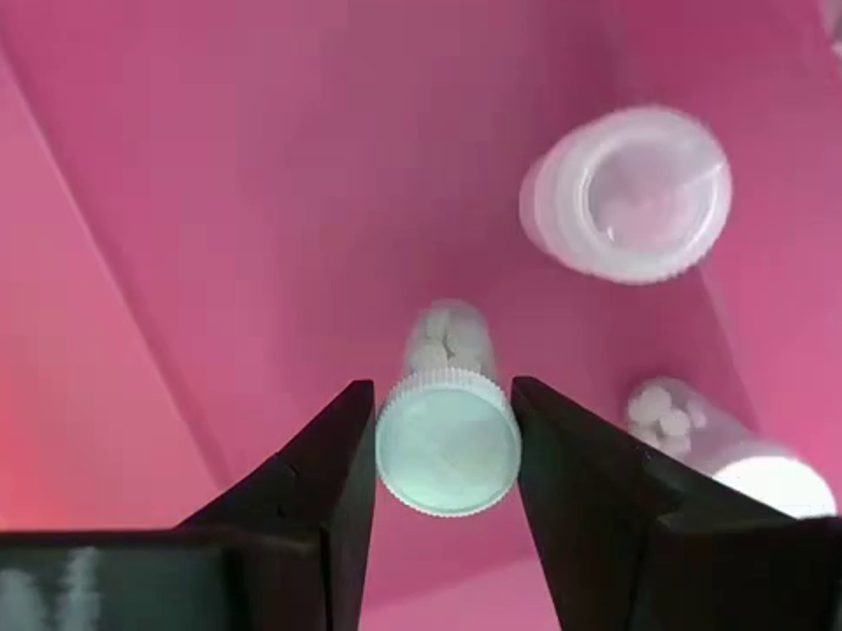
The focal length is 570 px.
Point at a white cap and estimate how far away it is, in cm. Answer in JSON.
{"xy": [448, 435], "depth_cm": 10.1}
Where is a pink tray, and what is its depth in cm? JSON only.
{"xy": [155, 265], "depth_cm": 18.8}
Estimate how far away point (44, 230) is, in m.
0.17
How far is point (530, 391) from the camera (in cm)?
9.7
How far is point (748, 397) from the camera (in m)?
0.17
